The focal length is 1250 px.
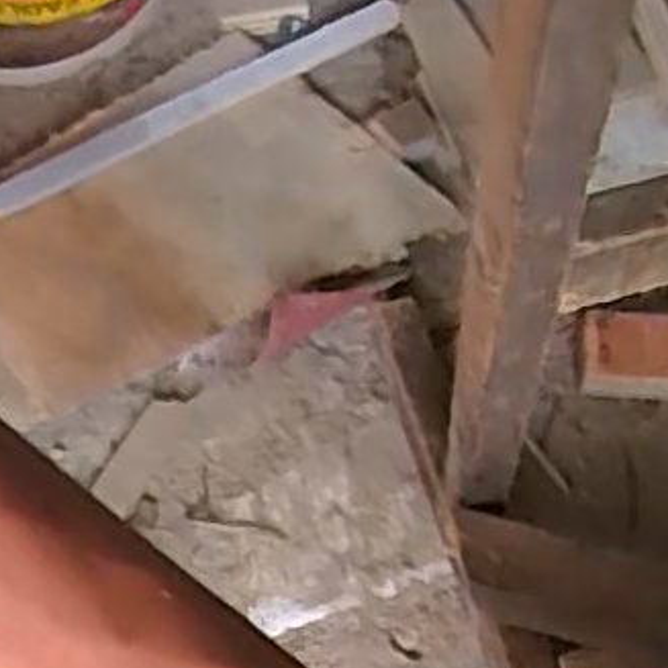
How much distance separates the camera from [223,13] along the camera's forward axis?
681 mm

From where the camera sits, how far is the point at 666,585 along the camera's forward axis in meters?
0.436

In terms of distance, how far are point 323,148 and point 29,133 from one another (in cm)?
15.3

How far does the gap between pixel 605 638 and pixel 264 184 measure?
27.5 centimetres

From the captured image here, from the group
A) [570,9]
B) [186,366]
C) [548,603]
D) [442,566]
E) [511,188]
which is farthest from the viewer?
[186,366]

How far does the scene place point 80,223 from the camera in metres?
0.602

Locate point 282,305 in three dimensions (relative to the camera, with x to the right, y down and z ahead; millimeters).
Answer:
(-22, -12, 539)

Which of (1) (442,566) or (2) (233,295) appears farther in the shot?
(2) (233,295)

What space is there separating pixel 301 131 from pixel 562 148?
1.123 feet

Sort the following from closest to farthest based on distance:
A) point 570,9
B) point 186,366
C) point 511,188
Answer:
point 570,9
point 511,188
point 186,366

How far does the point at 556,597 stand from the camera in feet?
1.448

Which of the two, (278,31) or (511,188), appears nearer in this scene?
(511,188)

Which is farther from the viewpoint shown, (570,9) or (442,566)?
(442,566)

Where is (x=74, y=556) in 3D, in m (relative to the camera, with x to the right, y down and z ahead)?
(-0.056, 0.048, 0.267)

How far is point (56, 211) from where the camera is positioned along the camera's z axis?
60.7 centimetres

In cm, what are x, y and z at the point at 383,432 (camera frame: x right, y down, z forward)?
(2.1, 4.3, 54.7)

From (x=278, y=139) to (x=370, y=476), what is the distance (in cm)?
18.7

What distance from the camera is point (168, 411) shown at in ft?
1.816

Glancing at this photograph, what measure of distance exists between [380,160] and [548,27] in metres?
0.349

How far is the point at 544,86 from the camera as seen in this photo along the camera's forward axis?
28.5 cm

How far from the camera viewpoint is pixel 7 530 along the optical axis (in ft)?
0.839

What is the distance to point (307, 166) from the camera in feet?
2.010

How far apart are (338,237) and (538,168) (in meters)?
0.285
